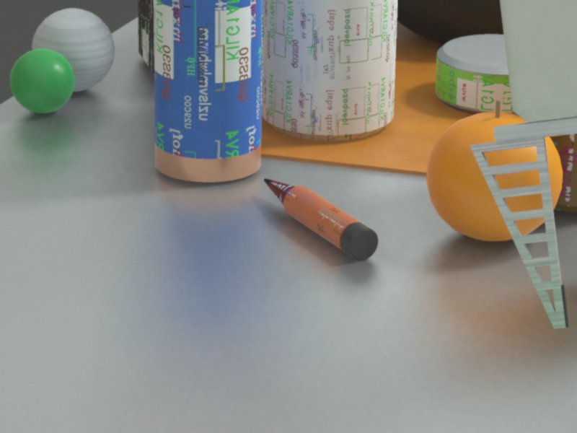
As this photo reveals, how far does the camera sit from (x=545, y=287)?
2.812 feet

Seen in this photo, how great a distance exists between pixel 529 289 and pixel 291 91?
0.885 feet

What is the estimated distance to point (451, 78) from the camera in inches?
55.89

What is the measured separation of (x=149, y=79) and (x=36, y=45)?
0.091 m

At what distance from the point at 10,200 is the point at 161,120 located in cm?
10.5

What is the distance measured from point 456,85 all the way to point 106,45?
23.9cm

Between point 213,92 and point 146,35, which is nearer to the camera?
point 213,92

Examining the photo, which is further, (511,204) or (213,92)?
(213,92)

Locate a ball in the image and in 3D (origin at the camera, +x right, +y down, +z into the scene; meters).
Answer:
(42, 81), at (-0.162, -0.089, 1.390)

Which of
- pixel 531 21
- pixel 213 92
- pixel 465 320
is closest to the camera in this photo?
pixel 531 21

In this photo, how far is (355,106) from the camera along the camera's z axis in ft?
4.442

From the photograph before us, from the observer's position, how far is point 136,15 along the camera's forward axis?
439.6cm

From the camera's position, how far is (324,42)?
4.381 ft

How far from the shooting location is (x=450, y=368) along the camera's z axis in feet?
3.461

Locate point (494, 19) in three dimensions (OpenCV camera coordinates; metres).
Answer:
(0.148, -0.141, 1.520)

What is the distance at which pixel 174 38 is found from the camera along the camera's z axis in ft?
4.147

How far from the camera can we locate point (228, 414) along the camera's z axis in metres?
1.004

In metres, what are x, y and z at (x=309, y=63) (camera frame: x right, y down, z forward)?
(0.013, -0.097, 1.342)
